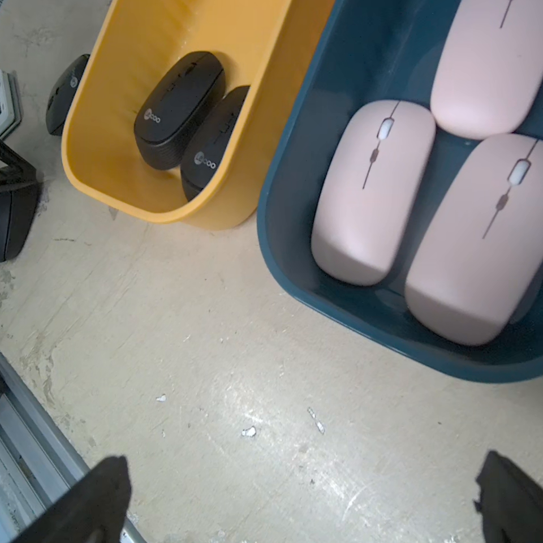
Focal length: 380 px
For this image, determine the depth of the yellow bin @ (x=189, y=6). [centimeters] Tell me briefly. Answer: It's about 34.0 centimeters away.
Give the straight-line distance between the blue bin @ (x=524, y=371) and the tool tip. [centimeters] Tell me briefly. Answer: 10.2 centimeters from the fingertips.
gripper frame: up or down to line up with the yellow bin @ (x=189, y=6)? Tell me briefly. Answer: Move the gripper up.
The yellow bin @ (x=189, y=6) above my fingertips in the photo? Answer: Yes.
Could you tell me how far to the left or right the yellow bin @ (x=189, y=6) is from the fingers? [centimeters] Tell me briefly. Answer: For the yellow bin @ (x=189, y=6): 10.4 centimeters to the left.
